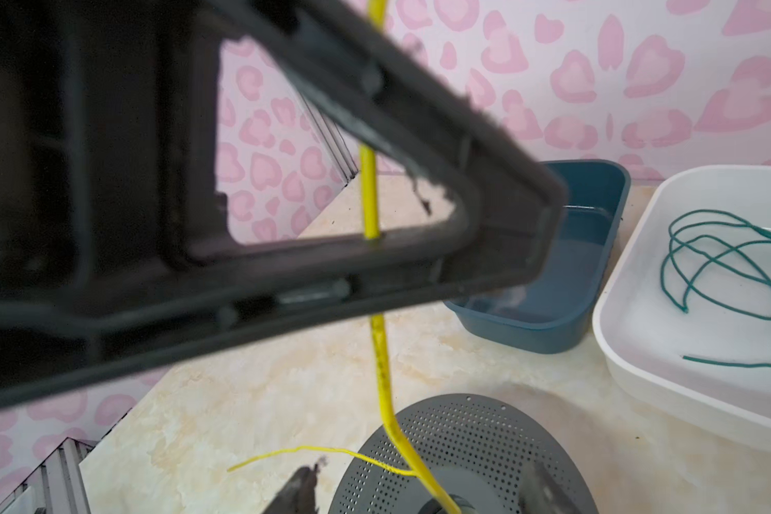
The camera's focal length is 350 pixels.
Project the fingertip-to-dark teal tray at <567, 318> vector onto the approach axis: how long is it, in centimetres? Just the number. 19.5
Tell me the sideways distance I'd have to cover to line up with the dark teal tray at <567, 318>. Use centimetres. right by 13.5
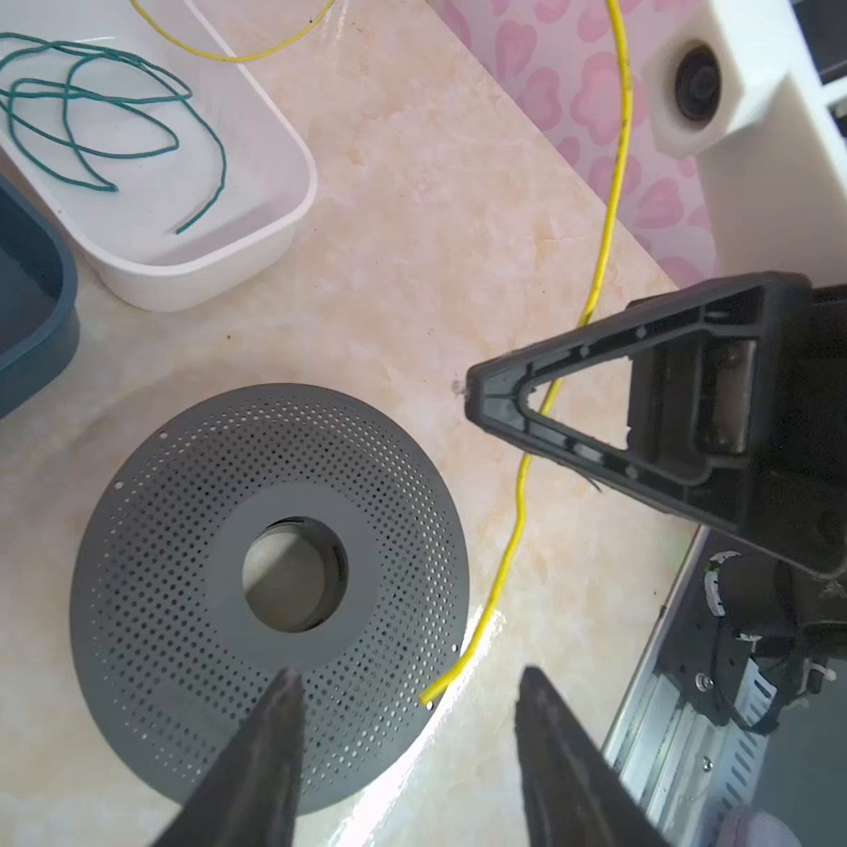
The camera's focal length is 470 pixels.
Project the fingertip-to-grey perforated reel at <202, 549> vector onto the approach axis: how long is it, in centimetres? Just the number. 12.3
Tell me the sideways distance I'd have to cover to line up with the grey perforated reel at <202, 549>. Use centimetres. left by 9.9
